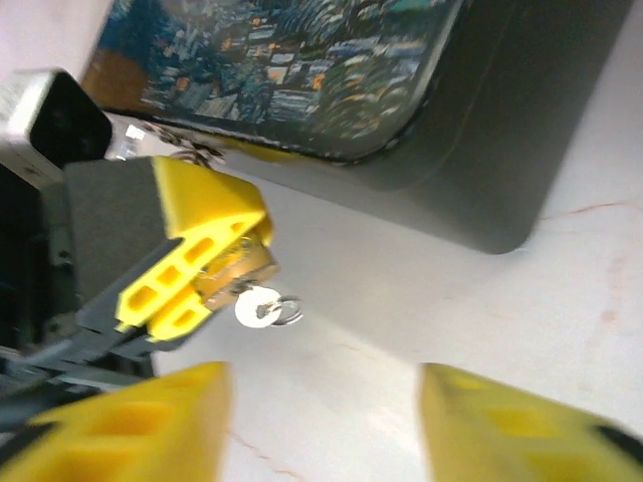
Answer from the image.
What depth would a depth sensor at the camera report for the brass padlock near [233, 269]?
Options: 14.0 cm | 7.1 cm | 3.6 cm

14.0 cm

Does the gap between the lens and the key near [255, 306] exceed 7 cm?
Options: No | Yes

Yes

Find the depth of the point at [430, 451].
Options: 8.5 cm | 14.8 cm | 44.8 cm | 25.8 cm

8.5 cm

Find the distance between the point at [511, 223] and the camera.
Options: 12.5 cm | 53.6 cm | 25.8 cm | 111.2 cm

12.5 cm

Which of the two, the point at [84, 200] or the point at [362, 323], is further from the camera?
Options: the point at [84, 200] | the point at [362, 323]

the point at [362, 323]

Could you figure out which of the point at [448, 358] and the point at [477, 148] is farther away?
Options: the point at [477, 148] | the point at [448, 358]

the point at [448, 358]

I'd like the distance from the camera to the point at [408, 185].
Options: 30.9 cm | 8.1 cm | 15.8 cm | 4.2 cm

8.1 cm

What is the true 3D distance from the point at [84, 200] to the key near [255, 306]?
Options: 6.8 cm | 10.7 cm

6.8 cm

